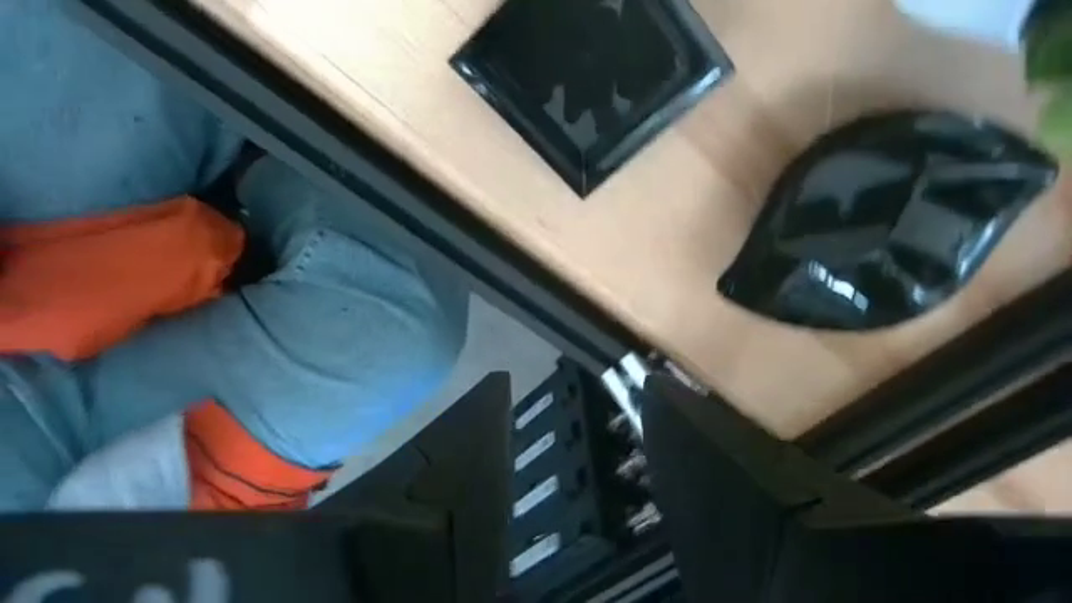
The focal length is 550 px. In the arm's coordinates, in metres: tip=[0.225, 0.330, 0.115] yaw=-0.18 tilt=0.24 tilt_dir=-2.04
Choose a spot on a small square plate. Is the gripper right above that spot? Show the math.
Small square plate: pixel (590, 69)
Spot straight below the gripper: (586, 192)
Offset right in the image ~ 0.000 m
Offset up in the image ~ 0.042 m
Image right, in the arm's axes = (cos(yaw), sin(yaw)) = (cos(-0.18), sin(-0.18)) = (0.984, -0.179)
Image up, in the arm's axes = (-sin(yaw), cos(yaw)) = (0.179, 0.984)
Move = offset right * image right + offset up * image up = 0.000 * (0.984, -0.179) + 0.042 * (0.179, 0.984) = (0.008, 0.041) m
New position = tip + move = (0.225, 0.330) + (0.008, 0.041) = (0.233, 0.371) m
Length of the move = sqrt(0.008**2 + 0.041**2) = 0.042 m
Lined up (within 0.02 m)? 0.042 >= 0.02, so no
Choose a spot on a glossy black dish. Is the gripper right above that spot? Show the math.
Glossy black dish: pixel (898, 200)
Spot straight below the gripper: (586, 192)
Offset right in the image ~ 0.103 m
Offset up in the image ~ 0.005 m
Image right, in the arm's axes = (cos(yaw), sin(yaw)) = (cos(-0.18), sin(-0.18)) = (0.984, -0.179)
Image up, in the arm's axes = (-sin(yaw), cos(yaw)) = (0.179, 0.984)
Move = offset right * image right + offset up * image up = 0.103 * (0.984, -0.179) + 0.005 * (0.179, 0.984) = (0.102, -0.014) m
New position = tip + move = (0.225, 0.330) + (0.102, -0.014) = (0.327, 0.316) m
Length of the move = sqrt(0.102**2 + (-0.014)**2) = 0.103 m
Lined up (within 0.02 m)? 0.103 >= 0.02, so no
